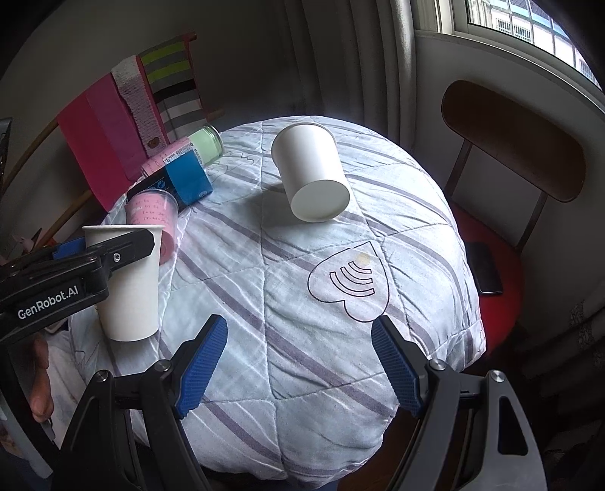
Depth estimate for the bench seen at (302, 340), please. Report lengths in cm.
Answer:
Around 14.8cm.
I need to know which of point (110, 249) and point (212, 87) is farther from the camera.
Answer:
Point (212, 87).
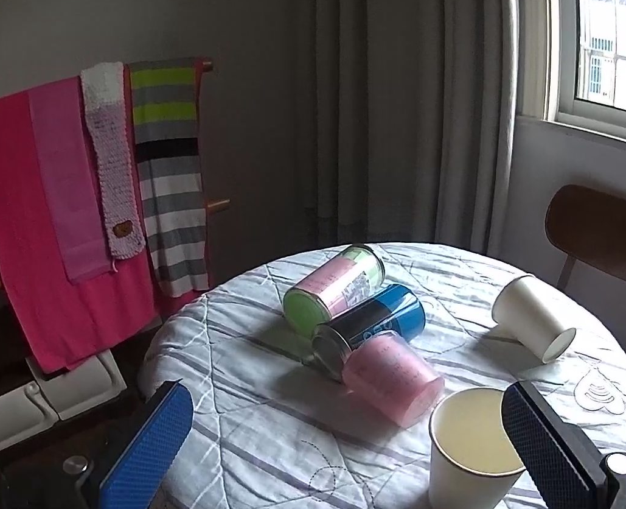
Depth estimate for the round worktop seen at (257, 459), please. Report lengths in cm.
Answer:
Around 26.4cm.
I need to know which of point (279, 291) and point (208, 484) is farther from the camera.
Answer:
Point (279, 291).
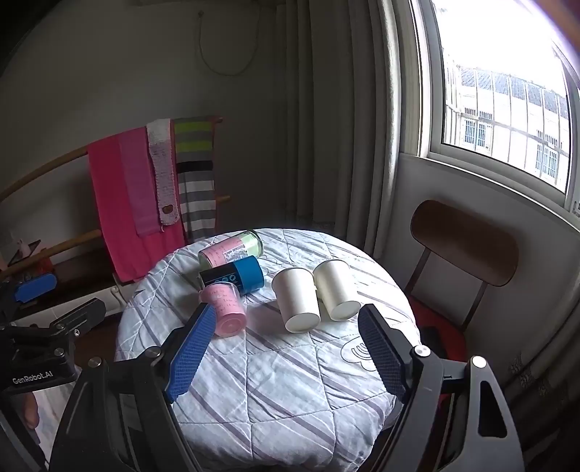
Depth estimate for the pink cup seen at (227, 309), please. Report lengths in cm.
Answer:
Around 30.0cm.
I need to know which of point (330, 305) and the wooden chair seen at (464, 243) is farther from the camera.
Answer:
The wooden chair seen at (464, 243).
